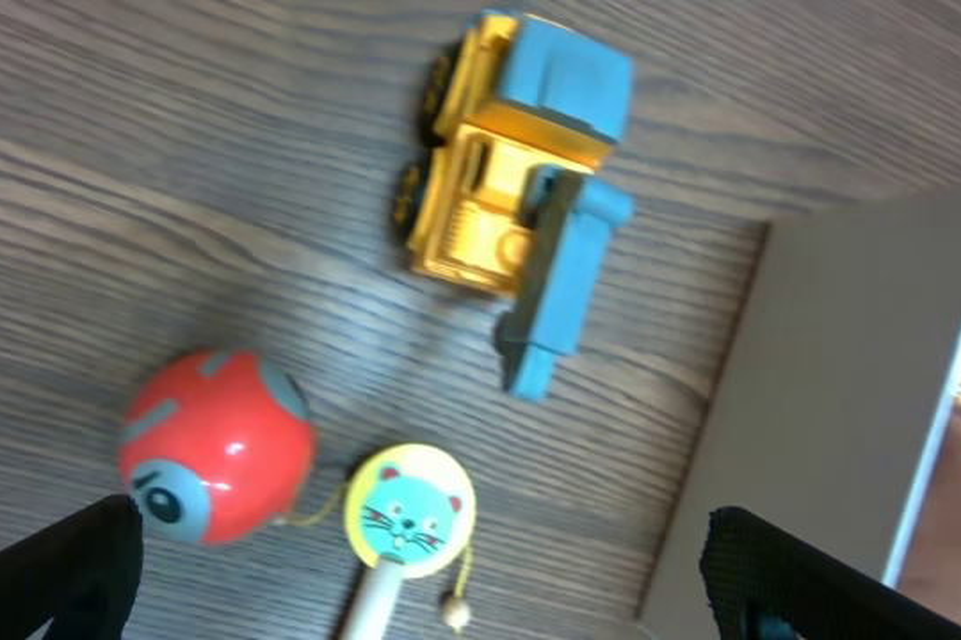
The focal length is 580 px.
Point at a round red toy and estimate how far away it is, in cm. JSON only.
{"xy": [216, 454], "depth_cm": 15.6}
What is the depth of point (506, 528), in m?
0.24
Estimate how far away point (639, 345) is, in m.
0.25
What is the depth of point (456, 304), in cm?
23.0
